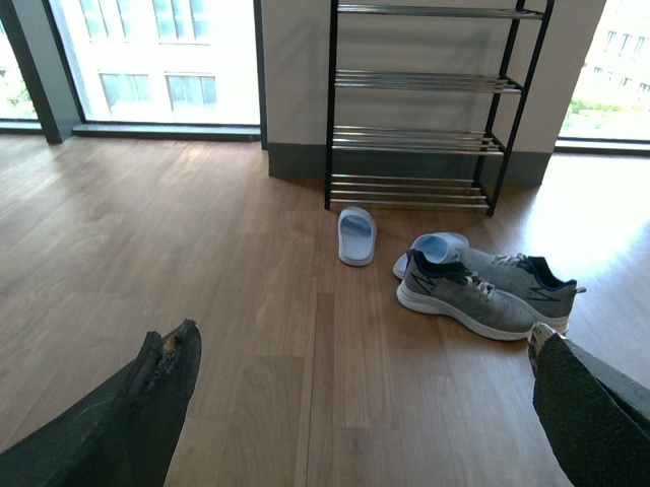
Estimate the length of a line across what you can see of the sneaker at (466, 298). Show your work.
Actual size: about 9.4 cm
Edge pixels: (459, 319), (476, 274)
Size in pixels = sqrt((476 - 459)^2 + (319 - 274)^2) = 48 px
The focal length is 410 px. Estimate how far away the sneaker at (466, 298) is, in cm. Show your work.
Depth = focal length * actual size / size in pixels = 410 * 9.4 / 48 = 80.3 cm
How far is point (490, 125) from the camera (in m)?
1.27
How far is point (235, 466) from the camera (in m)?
0.57
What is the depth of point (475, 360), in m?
0.73
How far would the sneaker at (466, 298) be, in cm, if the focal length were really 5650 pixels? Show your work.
Depth = focal length * actual size / size in pixels = 5650 * 9.4 / 48 = 1106.5 cm
